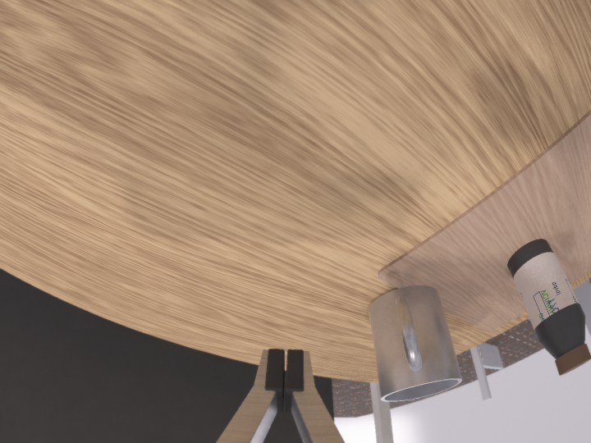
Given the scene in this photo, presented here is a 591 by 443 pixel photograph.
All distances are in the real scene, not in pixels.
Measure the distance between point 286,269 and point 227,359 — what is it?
1.312 feet

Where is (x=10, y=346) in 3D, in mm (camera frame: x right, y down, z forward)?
(-433, 190, 292)

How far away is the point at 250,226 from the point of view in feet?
0.63

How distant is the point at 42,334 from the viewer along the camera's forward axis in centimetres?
34.1

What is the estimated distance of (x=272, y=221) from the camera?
0.617ft

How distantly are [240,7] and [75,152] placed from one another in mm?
124

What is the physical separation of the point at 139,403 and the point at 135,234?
36.3cm

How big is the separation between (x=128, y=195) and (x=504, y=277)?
32.3 cm

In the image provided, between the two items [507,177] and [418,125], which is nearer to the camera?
[418,125]

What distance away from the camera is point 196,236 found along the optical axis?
0.649ft

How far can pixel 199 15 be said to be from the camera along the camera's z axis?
0.10 metres

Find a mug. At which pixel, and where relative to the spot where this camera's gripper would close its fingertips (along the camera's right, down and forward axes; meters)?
(428, 341), offset (0.106, 0.029, 0.080)

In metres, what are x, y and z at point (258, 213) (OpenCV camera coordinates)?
(-0.023, -0.005, 0.183)

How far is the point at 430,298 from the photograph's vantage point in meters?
0.24

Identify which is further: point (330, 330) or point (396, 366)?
point (330, 330)

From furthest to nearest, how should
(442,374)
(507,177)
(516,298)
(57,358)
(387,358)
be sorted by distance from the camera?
(57,358) > (516,298) > (387,358) > (442,374) > (507,177)

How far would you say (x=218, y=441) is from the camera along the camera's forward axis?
83mm

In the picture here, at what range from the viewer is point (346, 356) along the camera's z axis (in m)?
0.37

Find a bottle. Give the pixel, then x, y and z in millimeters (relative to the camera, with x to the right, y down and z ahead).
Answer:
(551, 304), at (194, 63, 169)
